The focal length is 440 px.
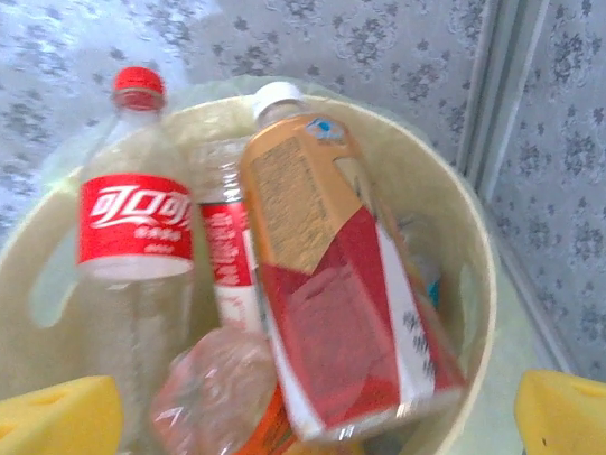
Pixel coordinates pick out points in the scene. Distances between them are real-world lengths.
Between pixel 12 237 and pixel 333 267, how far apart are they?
194mm

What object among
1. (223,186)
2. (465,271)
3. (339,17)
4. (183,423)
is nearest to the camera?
(183,423)

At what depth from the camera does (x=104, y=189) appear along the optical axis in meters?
0.231

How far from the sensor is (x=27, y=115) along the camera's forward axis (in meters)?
0.432

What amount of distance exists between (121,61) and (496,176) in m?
0.463

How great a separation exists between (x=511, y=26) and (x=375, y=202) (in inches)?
13.28

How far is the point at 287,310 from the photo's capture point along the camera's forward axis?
0.582 ft

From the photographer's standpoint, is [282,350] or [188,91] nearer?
[282,350]

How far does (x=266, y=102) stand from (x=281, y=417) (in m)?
0.158

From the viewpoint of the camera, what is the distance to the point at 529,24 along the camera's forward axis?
1.331ft

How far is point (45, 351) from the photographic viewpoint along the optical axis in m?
0.260

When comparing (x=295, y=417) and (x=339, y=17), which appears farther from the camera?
(x=339, y=17)

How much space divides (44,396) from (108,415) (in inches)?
0.53

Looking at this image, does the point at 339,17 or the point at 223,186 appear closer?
the point at 223,186

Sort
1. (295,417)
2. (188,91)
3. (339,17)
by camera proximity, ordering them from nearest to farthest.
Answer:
(295,417)
(188,91)
(339,17)

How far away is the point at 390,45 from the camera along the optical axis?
440 millimetres

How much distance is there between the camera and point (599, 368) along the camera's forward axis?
44.0cm

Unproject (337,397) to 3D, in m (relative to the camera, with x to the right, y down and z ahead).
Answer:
(0.013, 0.061, 0.156)

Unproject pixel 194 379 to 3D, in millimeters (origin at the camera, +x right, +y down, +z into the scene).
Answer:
(-49, 68, 196)

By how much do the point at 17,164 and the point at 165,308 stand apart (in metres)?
0.351

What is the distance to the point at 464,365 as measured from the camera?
188 millimetres

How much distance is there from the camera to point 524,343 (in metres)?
0.187

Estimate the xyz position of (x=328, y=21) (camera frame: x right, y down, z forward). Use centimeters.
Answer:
(2.4, -19.4, 41.0)
